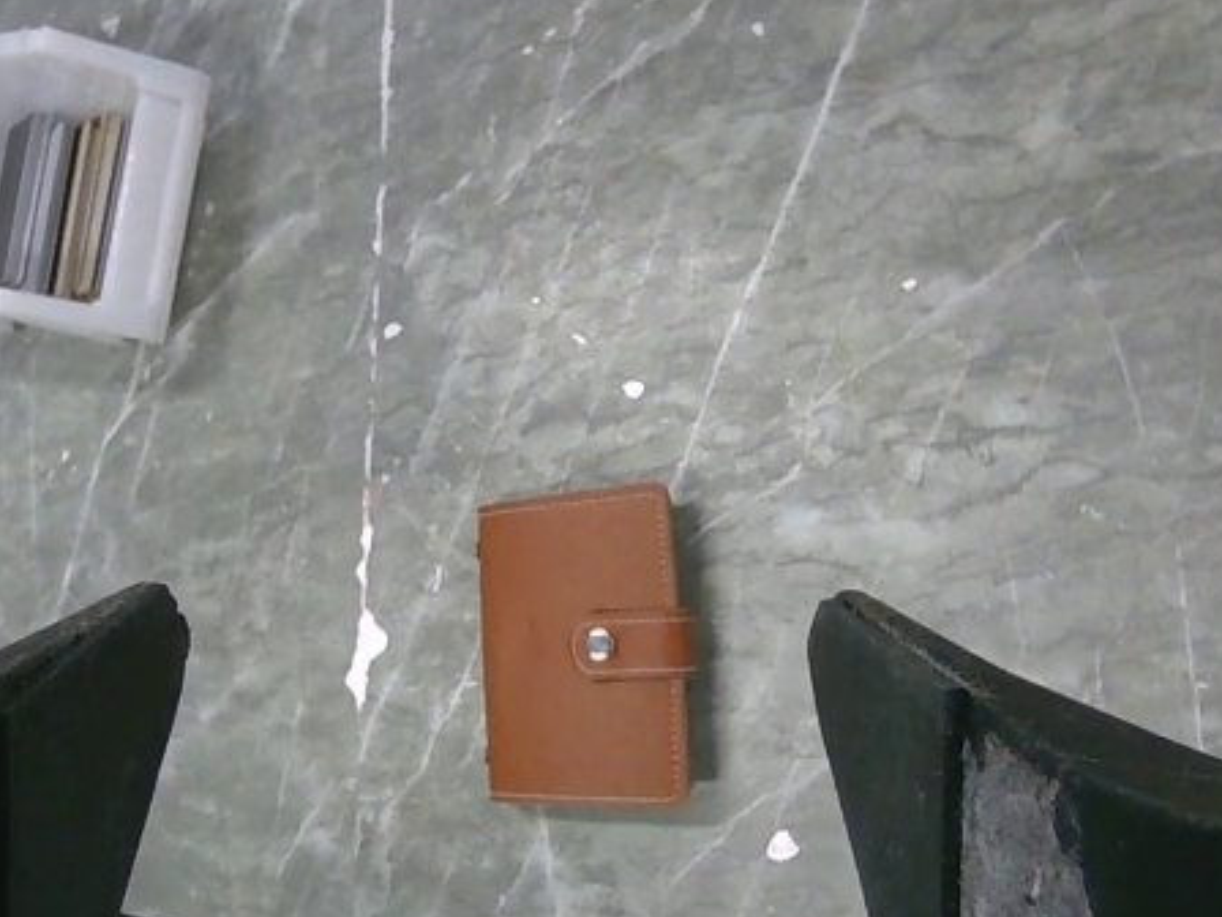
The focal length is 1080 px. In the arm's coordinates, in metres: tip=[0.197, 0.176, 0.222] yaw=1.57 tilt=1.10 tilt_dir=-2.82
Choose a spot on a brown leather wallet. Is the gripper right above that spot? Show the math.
Brown leather wallet: at (590, 639)
Where the gripper would land: (886, 613)
Offset right in the image ~ -0.090 m
Offset up in the image ~ -0.009 m
Image right, in the arm's axes = (cos(yaw), sin(yaw)) = (cos(1.57), sin(1.57)) = (0.001, 1.000)
Image up, in the arm's axes = (-sin(yaw), cos(yaw)) = (-1.000, 0.001)
Move = offset right * image right + offset up * image up = -0.090 * (0.001, 1.000) + (-0.009) * (-1.000, 0.001) = (0.009, -0.090) m
New position = tip + move = (0.197, 0.176) + (0.009, -0.090) = (0.206, 0.086) m
Length of the move = sqrt(0.009**2 + (-0.090)**2) = 0.090 m
Lined up (within 0.02 m)? 0.090 >= 0.02, so no
